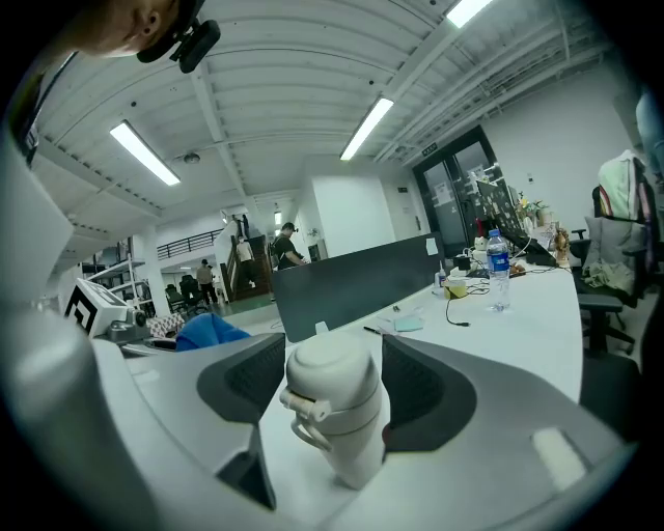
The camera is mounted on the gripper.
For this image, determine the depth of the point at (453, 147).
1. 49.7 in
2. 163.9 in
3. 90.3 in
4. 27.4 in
3
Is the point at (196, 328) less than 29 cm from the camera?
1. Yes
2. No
1
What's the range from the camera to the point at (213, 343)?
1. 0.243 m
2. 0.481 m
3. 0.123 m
3
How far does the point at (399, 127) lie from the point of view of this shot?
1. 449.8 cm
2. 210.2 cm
2
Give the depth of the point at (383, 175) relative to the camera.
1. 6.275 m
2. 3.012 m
2
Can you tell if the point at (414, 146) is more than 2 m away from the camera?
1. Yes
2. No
1
